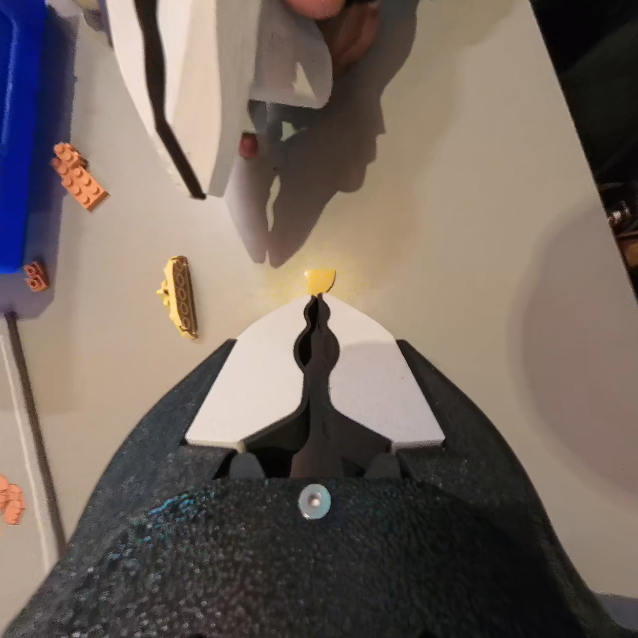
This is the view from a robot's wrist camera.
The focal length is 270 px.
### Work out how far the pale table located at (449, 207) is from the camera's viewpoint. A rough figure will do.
6in

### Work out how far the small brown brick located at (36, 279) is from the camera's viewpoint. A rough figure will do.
6in

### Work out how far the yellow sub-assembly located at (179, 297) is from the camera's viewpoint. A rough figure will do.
6in

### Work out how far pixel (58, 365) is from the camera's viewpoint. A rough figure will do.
6in

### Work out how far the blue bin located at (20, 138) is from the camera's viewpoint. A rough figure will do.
6in

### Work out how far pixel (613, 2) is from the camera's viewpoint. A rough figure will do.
5in

